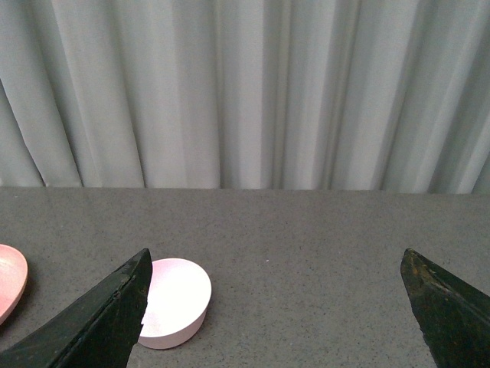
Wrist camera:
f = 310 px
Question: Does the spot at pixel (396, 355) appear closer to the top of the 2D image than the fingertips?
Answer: No.

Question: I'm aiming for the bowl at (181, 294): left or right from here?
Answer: Left for the bowl at (181, 294).

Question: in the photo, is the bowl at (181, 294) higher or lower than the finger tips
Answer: In the photo, the bowl at (181, 294) appears lower than the finger tips.

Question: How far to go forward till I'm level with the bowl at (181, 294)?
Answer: Close to 22.8 cm.

